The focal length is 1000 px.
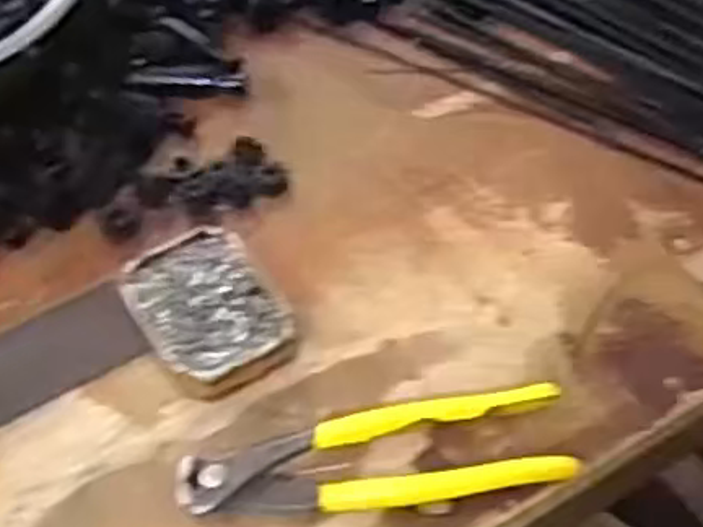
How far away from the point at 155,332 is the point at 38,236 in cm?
11.4

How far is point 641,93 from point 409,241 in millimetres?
166

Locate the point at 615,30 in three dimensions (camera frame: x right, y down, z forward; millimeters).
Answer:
(156, -137, 588)

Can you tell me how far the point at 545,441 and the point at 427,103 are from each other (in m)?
0.240

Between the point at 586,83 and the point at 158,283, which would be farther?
the point at 586,83

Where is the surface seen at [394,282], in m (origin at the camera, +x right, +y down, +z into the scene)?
(0.022, 0.010, 0.506)

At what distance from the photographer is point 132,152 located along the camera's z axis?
0.569m

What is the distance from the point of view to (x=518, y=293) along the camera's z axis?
0.490m

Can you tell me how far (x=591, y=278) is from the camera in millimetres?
488

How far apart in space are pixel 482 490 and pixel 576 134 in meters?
0.230

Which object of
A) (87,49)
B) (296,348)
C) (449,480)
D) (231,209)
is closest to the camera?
(449,480)

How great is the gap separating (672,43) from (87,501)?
0.399 m

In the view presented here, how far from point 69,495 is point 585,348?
240 mm

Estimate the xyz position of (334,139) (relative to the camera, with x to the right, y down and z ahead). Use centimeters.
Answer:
(-0.8, -7.0, 58.1)

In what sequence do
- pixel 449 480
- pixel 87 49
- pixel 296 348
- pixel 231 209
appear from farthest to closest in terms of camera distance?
pixel 87 49 → pixel 231 209 → pixel 296 348 → pixel 449 480

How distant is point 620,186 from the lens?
0.528 meters

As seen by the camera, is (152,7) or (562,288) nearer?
(562,288)

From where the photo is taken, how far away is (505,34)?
0.615m

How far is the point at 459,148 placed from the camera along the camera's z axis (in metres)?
0.562

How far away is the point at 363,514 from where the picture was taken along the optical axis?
1.374 ft

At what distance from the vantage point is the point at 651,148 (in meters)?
0.540

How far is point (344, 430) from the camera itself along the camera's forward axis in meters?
0.439
